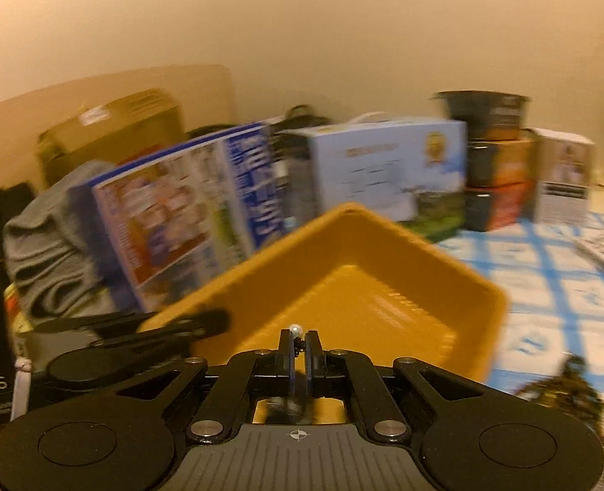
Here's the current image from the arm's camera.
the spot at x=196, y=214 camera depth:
34.7 cm.
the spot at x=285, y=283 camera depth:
29.9 cm.
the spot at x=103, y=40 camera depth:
76.0 cm.
